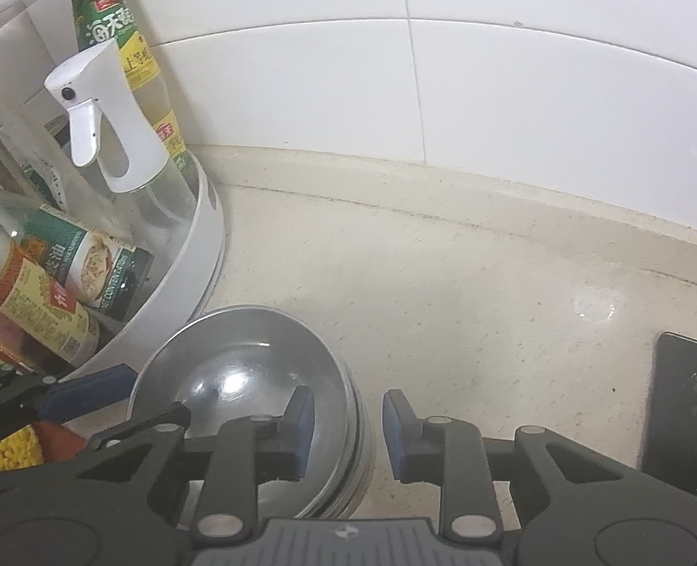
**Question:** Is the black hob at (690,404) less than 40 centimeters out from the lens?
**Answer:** Yep.

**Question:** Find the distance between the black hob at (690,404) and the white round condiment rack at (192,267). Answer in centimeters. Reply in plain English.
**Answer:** Close to 36.7 centimeters.

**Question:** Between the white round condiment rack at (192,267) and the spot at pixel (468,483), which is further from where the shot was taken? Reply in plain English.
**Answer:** Farther: the white round condiment rack at (192,267)

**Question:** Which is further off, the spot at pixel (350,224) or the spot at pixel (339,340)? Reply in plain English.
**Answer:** The spot at pixel (350,224), I'd say.

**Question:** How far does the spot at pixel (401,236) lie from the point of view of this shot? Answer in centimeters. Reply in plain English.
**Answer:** About 34.4 centimeters.

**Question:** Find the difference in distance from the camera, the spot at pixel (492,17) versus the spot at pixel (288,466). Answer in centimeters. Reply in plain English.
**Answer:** The spot at pixel (492,17) is farther by 12.2 centimeters.

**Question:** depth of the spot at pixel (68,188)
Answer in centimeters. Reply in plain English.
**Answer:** About 29.0 centimeters from the camera.

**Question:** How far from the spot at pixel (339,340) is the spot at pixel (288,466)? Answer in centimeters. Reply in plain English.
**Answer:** Around 20.9 centimeters, point to point.

